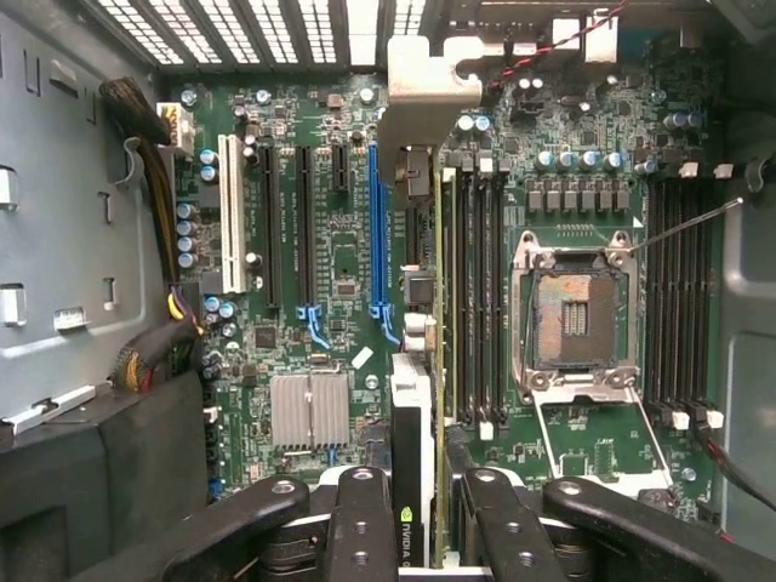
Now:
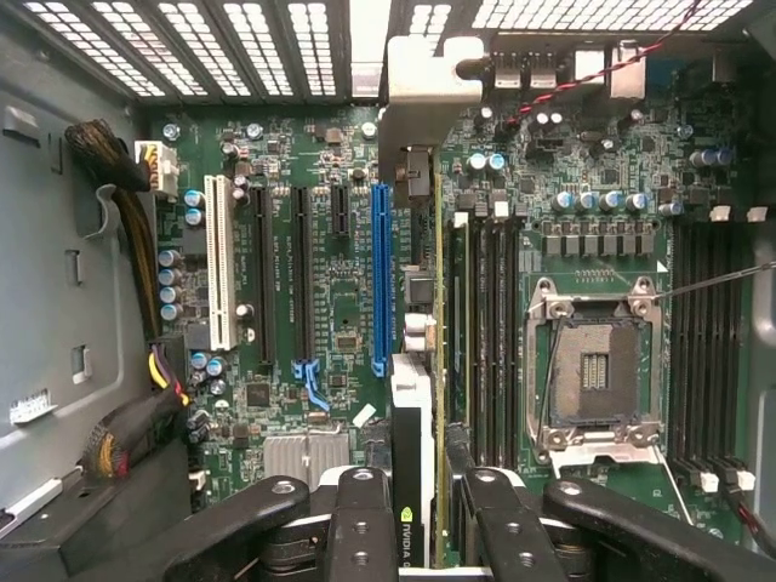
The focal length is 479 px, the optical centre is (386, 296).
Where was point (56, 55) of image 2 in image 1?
[91, 19]
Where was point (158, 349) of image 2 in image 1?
[176, 289]
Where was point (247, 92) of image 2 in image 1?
[257, 60]
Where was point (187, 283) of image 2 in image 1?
[202, 234]
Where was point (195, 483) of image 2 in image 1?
[209, 416]
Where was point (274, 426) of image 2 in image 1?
[280, 366]
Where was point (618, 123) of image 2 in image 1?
[597, 89]
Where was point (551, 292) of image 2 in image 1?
[534, 245]
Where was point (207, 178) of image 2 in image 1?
[221, 137]
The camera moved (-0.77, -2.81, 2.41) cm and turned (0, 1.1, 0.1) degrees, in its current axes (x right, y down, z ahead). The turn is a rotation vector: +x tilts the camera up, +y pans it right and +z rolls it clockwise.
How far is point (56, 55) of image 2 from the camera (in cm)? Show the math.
Same point in image 1: (91, 19)
Lens distortion: small
With the camera's turn undone = (91, 19) rotated by (0, -1.1, -0.1) degrees = (78, 16)
Disparity in y = 16 − 55 = -39 px
Pixels from centre = 16 − 296 = -280 px
Depth = (focal length × move down − pixels from centre × move ahead) ÷ disparity = (479 × (-2.81) − (-280) × 2.41) ÷ (-39) = (-1345.99 − (-674.8)) ÷ (-39) = -671.19 ÷ (-39) = 17.2 cm
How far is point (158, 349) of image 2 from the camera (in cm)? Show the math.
Same point in image 1: (176, 289)
Lens distortion: small
With the camera's turn undone = (176, 289) rotated by (0, -1.1, -0.1) degrees = (165, 289)
Disparity in y = 289 − 349 = -60 px
Pixels from centre = 289 − 296 = -7 px
Depth = (focal length × move down − pixels from centre × move ahead) ÷ disparity = (479 × (-2.81) − (-7) × 2.41) ÷ (-60) = (-1345.99 − (-16.87)) ÷ (-60) = -1329.12 ÷ (-60) = 22.2 cm
